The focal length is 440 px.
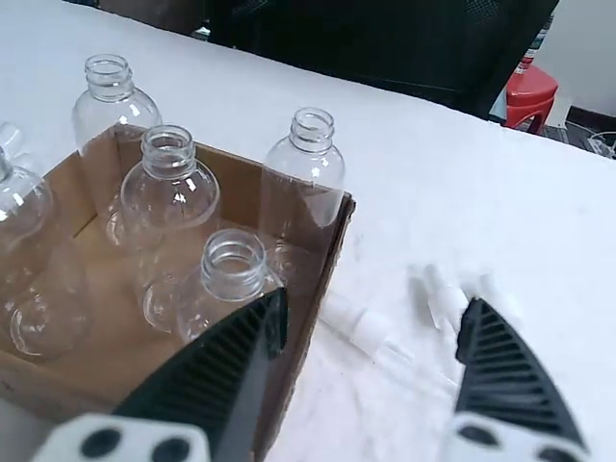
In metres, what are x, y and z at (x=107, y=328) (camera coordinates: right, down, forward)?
(-0.103, 0.055, 0.231)

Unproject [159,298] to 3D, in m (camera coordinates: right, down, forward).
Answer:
(-0.077, 0.040, 0.234)

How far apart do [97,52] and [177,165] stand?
1.139ft

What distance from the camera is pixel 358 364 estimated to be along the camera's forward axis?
0.782 ft

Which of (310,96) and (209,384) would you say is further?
(310,96)

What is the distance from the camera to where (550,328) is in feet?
0.89

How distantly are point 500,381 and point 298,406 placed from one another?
0.15 m

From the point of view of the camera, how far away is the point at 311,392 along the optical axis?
224 mm

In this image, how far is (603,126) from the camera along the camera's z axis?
1760 millimetres

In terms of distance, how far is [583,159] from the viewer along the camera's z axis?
1.389 feet

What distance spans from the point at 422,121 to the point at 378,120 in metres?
0.05

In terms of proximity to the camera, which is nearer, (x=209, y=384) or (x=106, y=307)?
(x=209, y=384)

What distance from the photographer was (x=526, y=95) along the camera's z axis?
47.43 inches

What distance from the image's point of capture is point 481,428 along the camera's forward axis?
0.07 meters

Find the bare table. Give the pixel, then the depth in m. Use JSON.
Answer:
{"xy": [501, 182], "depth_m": 0.377}

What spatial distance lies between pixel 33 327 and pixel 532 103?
1.34 m

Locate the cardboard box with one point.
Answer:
(323, 264)

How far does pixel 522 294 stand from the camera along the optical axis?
11.37 inches

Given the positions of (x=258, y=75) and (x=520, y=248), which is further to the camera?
(x=258, y=75)
